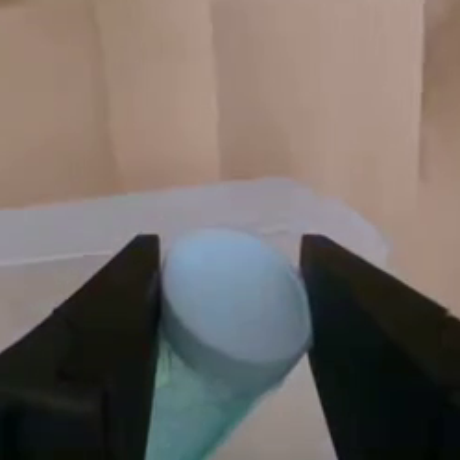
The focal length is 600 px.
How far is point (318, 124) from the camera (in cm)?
27.4
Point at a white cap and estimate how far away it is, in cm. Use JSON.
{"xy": [235, 318], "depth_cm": 9.4}
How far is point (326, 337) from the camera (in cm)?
8.6
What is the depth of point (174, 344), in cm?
9.6
